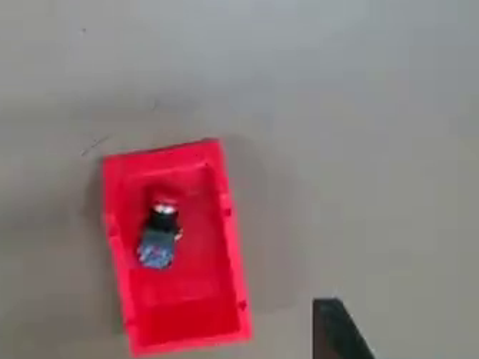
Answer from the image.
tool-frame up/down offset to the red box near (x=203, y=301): down 18.4 centimetres
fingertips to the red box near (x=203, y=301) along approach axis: 38.7 centimetres
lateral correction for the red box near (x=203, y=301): right 2.6 centimetres
